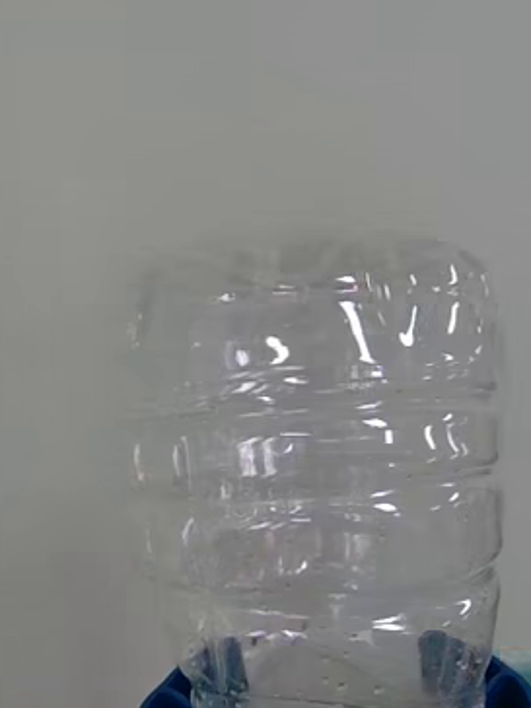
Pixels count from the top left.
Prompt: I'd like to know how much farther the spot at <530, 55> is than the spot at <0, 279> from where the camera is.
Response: 9.2cm

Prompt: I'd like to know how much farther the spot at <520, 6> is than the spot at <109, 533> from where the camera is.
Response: 4.1cm

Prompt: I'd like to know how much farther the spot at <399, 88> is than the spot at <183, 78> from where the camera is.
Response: 4.5cm

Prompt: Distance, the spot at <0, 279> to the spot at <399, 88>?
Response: 15.4cm

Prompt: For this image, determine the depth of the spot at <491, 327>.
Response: 34.0cm

